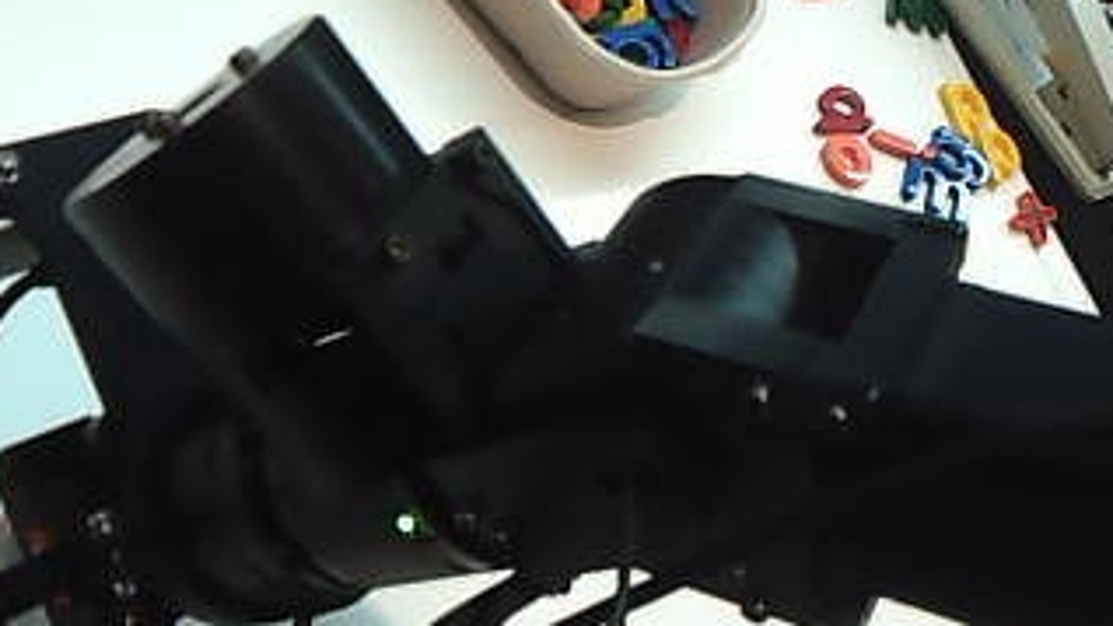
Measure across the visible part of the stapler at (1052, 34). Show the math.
True span ≈ 5.8 cm
Edges: (982, 68), (1099, 13)
Span in pixels = √((1099 − 982)² + (68 − 13)²) = 129 px
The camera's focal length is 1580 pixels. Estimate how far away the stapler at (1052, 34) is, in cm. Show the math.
Depth = focal length × true span ÷ span in pixels = 1580 × 5.8 ÷ 129 = 71.0 cm
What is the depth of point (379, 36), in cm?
61.3
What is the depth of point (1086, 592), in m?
0.255
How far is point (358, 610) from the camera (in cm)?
49.6
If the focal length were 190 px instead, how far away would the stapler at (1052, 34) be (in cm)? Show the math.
Depth = focal length × true span ÷ span in pixels = 190 × 5.8 ÷ 129 = 8.5 cm
